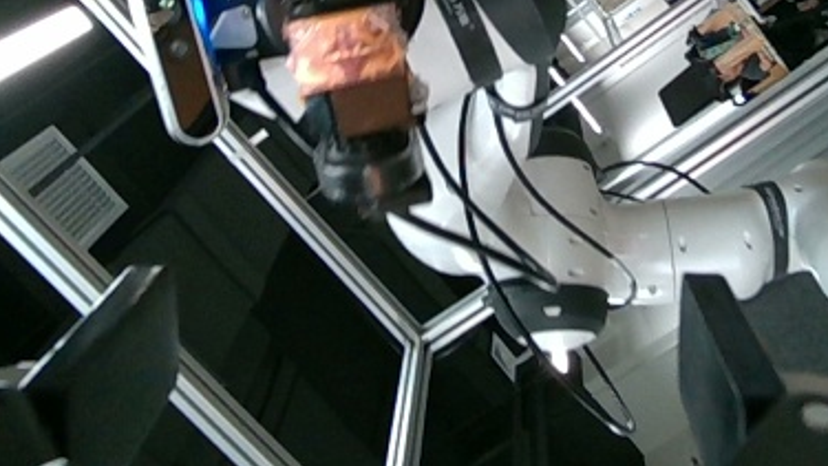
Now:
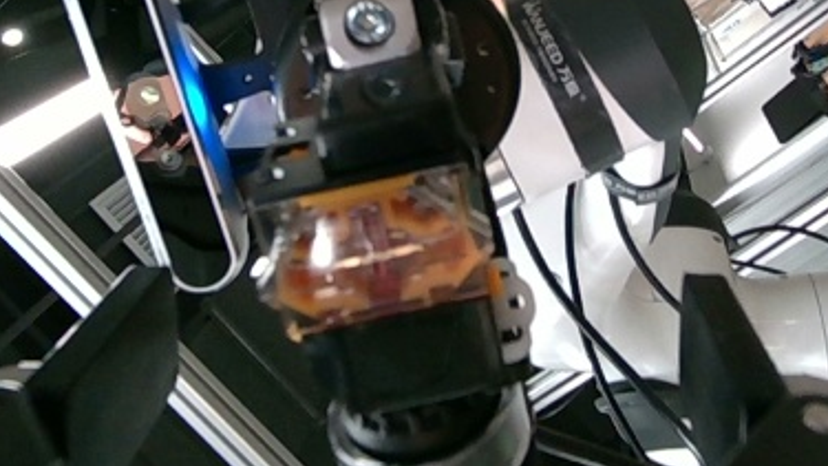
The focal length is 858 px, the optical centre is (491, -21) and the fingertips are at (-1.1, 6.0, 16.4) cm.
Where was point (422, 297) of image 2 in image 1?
[370, 76]
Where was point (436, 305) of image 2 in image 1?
[377, 81]
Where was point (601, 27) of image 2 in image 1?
out of view
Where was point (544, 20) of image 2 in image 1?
out of view
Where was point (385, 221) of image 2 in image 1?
[352, 35]
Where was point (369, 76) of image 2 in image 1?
out of view
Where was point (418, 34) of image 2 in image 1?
out of view
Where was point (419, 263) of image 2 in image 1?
[370, 58]
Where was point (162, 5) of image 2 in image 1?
out of view
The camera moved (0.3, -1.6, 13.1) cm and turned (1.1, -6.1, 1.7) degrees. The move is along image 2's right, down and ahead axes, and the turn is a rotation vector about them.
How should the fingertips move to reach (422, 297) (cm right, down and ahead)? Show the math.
Same point in image 1: (370, 76)
Lens distortion: small
Without the rotation = (370, 76) rotated by (-1.1, 6.1, -1.7) degrees = (465, 94)
Parallax in y = 94 - 297 = -203 px
Pixels from centre = 94 - (-21) = 115 px
Depth = (focal length · move down - pixels from centre · move ahead) / parallax = (858 · (-1.6) - 115 · 13.1) / (-203) = (-1372.8 - 1506.5) / (-203) = -2879.3 / (-203) = 14.2 cm
Right of the camera = (x - centre x) · depth / focal length = (422 - 491) · 14.2 / 858 = -1.1 cm
Down from the camera = (y - centre y) · depth / focal length = (297 - (-21)) · 14.2 / 858 = 5.3 cm
Offset = (right, down, depth) - fingertips = (-1.1, 5.3, 14.2) - (-1.1, 6.0, 16.4) = (0.0, -0.7, -2.2) cm
Between the fingers? yes
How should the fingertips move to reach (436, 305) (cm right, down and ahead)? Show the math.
Same point in image 1: (377, 81)
Lens distortion: small
Without the rotation = (377, 81) rotated by (-1.1, 6.1, -1.7) degrees = (472, 99)
Parallax in y = 99 - 305 = -206 px
Pixels from centre = 99 - (-21) = 120 px
Depth = (focal length · move down - pixels from centre · move ahead) / parallax = (858 · (-1.6) - 120 · 13.1) / (-206) = (-1372.8 - 1572) / (-206) = -2944.8 / (-206) = 14.3 cm
Right of the camera = (x - centre x) · depth / focal length = (436 - 491) · 14.3 / 858 = -0.9 cm
Down from the camera = (y - centre y) · depth / focal length = (305 - (-21)) · 14.3 / 858 = 5.4 cm
Offset = (right, down, depth) - fingertips = (-0.9, 5.4, 14.3) - (-1.1, 6.0, 16.4) = (0.2, -0.6, -2.1) cm
Between the fingers? yes
